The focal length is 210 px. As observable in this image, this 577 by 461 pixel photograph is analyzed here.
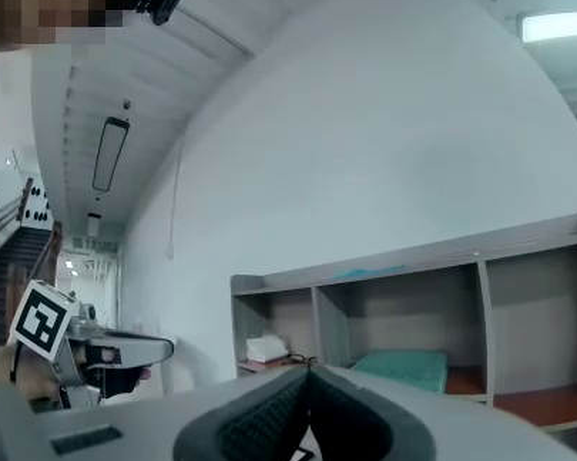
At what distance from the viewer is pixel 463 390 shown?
213 millimetres

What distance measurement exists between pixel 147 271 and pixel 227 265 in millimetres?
1492

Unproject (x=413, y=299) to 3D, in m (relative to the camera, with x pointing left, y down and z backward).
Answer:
(-0.269, 0.144, -0.399)

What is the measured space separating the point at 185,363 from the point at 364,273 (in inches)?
49.01

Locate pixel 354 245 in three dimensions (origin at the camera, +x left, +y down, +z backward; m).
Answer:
(-0.165, 0.036, -0.525)

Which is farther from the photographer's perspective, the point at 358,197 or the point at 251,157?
the point at 251,157

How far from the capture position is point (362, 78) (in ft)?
1.999

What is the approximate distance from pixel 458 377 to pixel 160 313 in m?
1.818

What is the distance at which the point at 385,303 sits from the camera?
0.440 m

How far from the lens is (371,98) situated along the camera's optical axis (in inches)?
22.62

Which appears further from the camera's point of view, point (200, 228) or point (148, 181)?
point (148, 181)

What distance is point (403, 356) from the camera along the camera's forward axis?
1.154ft

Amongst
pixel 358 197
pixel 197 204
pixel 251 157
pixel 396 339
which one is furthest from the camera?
pixel 197 204

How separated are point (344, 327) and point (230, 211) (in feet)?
2.329

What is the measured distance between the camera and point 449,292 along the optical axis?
353 millimetres

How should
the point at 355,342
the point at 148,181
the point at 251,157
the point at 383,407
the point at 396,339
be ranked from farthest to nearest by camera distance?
1. the point at 148,181
2. the point at 251,157
3. the point at 355,342
4. the point at 396,339
5. the point at 383,407

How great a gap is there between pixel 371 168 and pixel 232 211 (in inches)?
24.31

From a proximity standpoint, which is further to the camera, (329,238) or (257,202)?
(257,202)

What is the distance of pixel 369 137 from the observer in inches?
21.83

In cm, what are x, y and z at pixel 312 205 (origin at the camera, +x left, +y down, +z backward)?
(-7.2, -7.5, -64.3)

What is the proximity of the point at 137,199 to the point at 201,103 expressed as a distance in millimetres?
2090

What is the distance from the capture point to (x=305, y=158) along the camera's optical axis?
27.66 inches

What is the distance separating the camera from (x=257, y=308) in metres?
0.669
